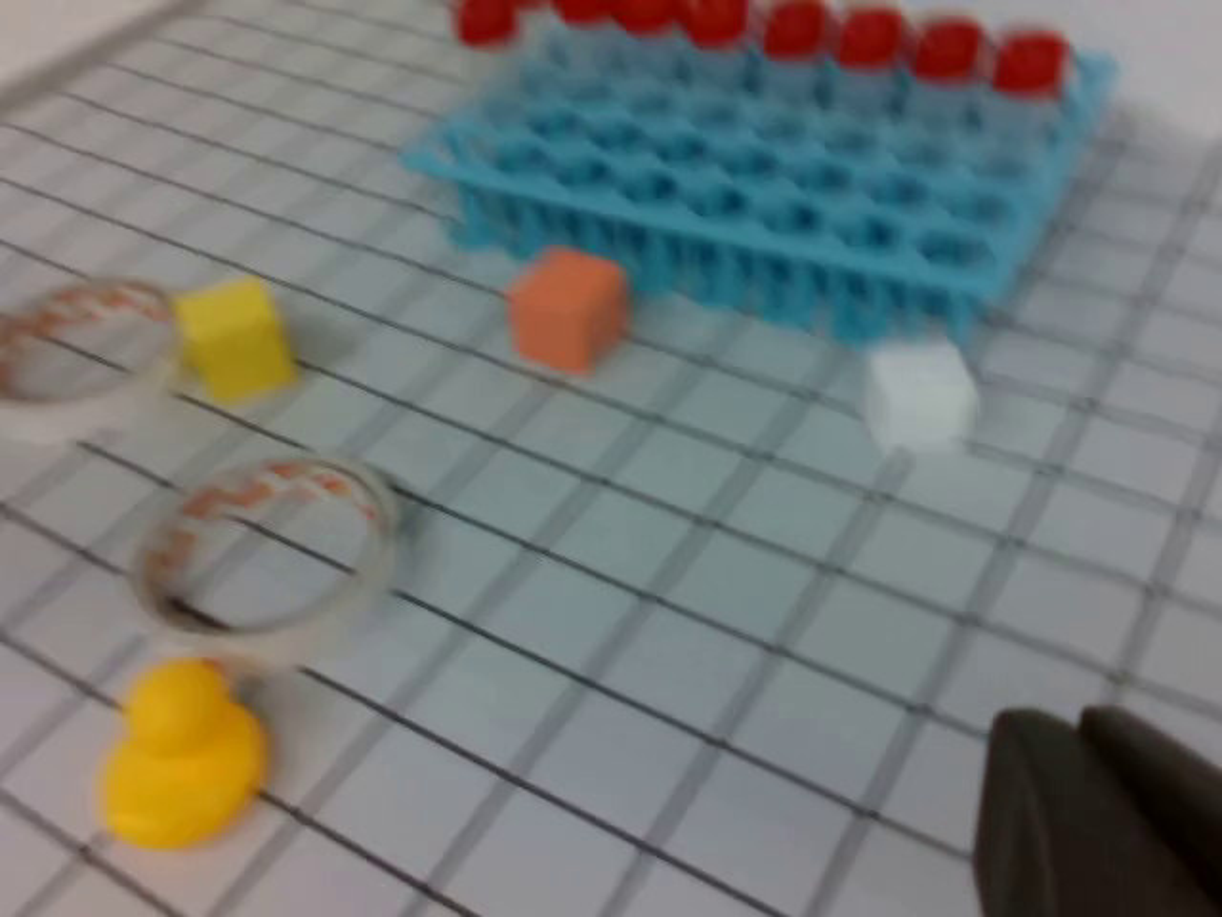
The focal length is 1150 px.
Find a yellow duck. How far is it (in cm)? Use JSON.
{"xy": [184, 755], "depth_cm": 33.4}
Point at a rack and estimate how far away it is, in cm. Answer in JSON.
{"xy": [764, 190], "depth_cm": 47.4}
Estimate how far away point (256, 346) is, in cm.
47.2
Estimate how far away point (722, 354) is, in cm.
48.1
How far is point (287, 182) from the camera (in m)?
0.60
